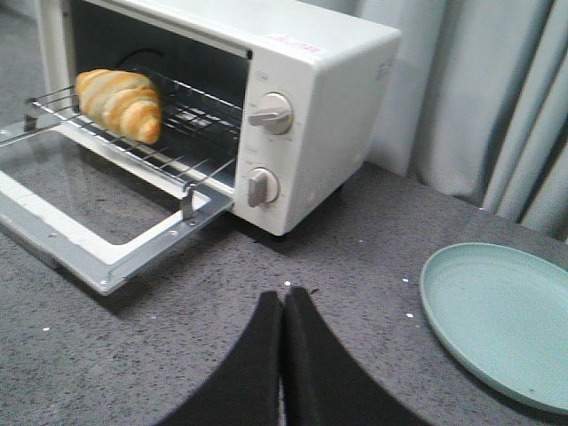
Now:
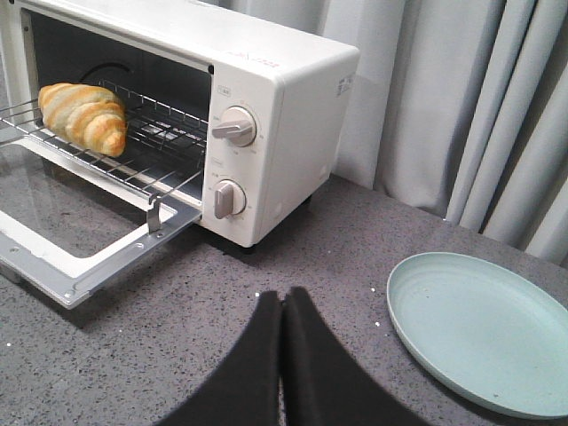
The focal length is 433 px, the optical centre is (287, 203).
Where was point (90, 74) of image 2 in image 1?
[126, 59]
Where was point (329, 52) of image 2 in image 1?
[370, 35]
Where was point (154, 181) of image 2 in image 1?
[188, 169]
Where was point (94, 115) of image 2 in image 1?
[130, 102]
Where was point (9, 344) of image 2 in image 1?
[46, 329]
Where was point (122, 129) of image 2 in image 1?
[157, 116]
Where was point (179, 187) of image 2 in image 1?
[213, 175]
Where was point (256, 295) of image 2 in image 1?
[286, 284]
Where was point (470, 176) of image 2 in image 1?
[512, 164]
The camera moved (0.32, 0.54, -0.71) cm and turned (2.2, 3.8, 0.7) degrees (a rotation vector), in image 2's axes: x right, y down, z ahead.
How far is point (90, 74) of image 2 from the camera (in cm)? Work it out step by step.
Match in image 1: (126, 59)
Lens distortion: small
Corrected for the turn = (126, 59) rotated by (-2.2, -3.8, -0.7) degrees = (93, 76)
Shift in x = 93 - 90 = 3 px, too small to triangulate
Depth by eye ≈ 58.6 cm
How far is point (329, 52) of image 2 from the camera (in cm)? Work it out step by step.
Match in image 1: (370, 35)
Lens distortion: small
Corrected for the turn = (370, 35) rotated by (-2.2, -3.8, -0.7) degrees = (338, 55)
Shift in x = 338 - 329 = 9 px, too small to triangulate
Depth by eye ≈ 48.1 cm
